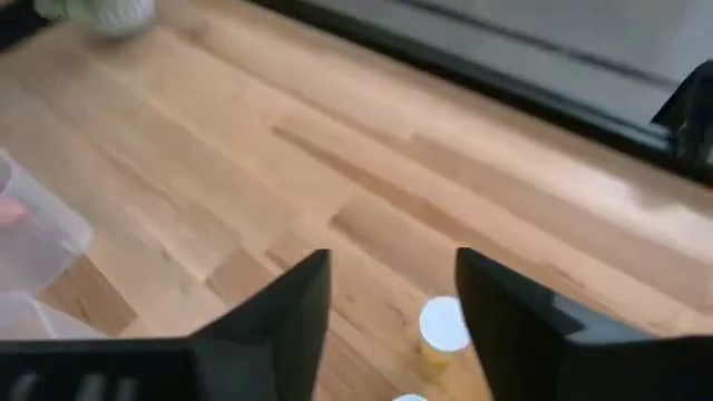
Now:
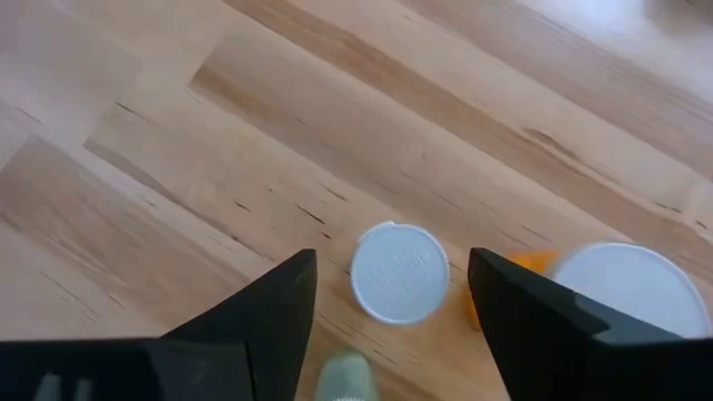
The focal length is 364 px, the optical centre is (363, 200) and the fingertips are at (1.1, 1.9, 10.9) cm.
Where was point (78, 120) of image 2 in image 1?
[264, 239]
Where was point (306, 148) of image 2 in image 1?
[393, 266]
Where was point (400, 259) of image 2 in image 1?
[446, 317]
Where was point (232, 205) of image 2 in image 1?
[344, 298]
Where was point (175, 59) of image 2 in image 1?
[321, 209]
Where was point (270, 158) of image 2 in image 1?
[370, 270]
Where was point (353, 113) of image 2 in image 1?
[425, 245]
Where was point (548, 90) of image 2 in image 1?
[559, 240]
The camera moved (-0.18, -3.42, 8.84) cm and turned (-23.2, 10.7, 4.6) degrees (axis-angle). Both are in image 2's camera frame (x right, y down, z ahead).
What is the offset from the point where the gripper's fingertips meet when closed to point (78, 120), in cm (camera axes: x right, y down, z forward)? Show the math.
Match in image 1: (264, 239)
Lens distortion: small
Without the rotation = (264, 239) rotated by (23.2, -10.7, -4.6) degrees = (178, 97)
Shift in x = 178 - 78 = 100 px
Pixels from centre = 178 - 363 = -185 px
Depth = (focal length * move right - pixels from centre * move ahead) / shift = (364 * (-0.18) - (-185) * 8.84) / 100 = (-65.52 - (-1635.4)) / 100 = 1569.88 / 100 = 15.7 cm
Right of the camera ≈ -12.5 cm
Down from the camera ≈ -3.5 cm
Offset = (right, down, depth) - fingertips = (-12.5, -3.5, 15.7) - (1.1, 1.9, 10.9) = (-13.6, -5.4, 4.8) cm
Between the fingers? no
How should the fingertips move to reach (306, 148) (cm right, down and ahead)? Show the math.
Match in image 1: (393, 266)
Lens distortion: small
Without the rotation = (393, 266) rotated by (23.2, -10.7, -4.6) degrees = (323, 116)
Shift in y = 116 - 148 = -32 px
Pixels from centre = 116 - 200 = -84 px
Depth = (focal length * move down - pixels from centre * move ahead) / shift = (364 * (-3.42) - (-84) * 8.84) / (-32) = (-1244.88 - (-742.56)) / (-32) = -502.32 / (-32) = 15.7 cm
Right of the camera = (x - centre x) * depth / focal length = (306 - 363) * 15.7 / 364 = -2.5 cm
Down from the camera = (y - centre y) * depth / focal length = (148 - 200) * 15.7 / 364 = -2.2 cm
Offset = (right, down, depth) - fingertips = (-2.5, -2.2, 15.7) - (1.1, 1.9, 10.9) = (-3.6, -4.1, 4.8) cm
Between the fingers? no
